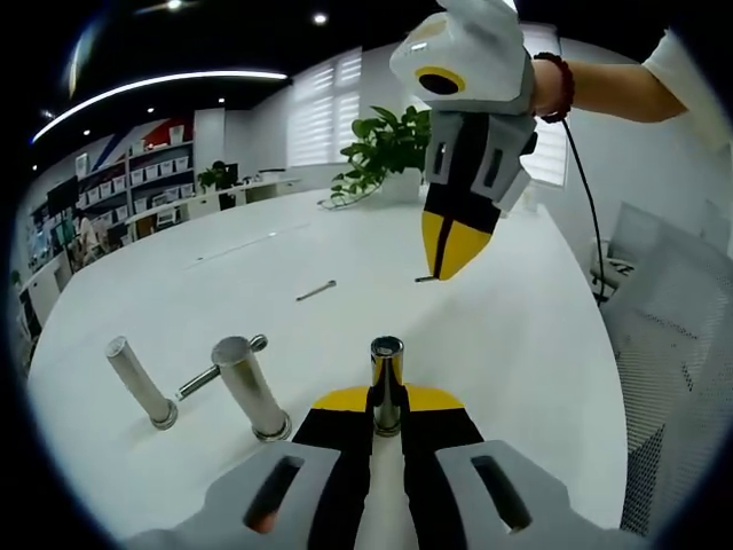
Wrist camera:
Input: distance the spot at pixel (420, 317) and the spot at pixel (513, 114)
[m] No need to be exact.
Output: ~0.2 m
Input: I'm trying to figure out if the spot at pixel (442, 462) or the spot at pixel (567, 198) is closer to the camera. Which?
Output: The spot at pixel (442, 462)
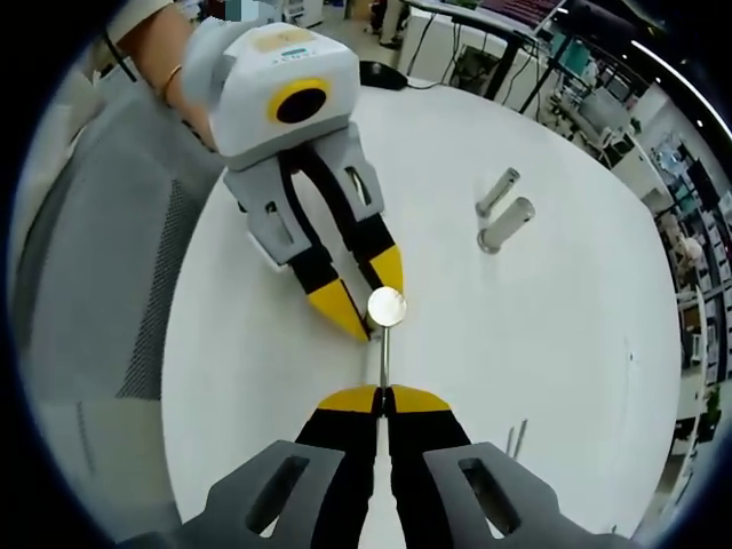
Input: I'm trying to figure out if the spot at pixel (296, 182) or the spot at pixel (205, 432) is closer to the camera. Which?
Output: The spot at pixel (205, 432)
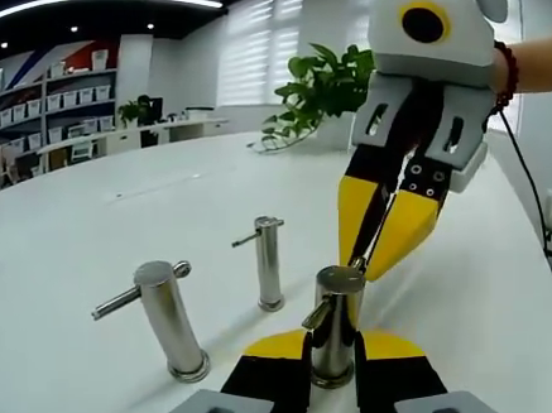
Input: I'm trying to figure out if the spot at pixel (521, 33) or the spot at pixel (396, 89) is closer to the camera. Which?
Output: The spot at pixel (396, 89)
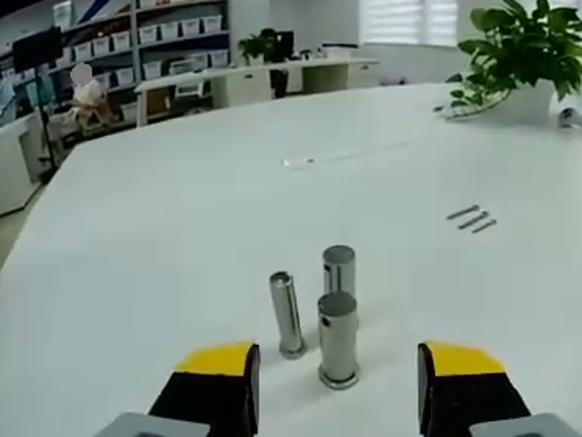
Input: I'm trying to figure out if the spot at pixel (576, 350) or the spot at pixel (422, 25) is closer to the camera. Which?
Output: The spot at pixel (576, 350)
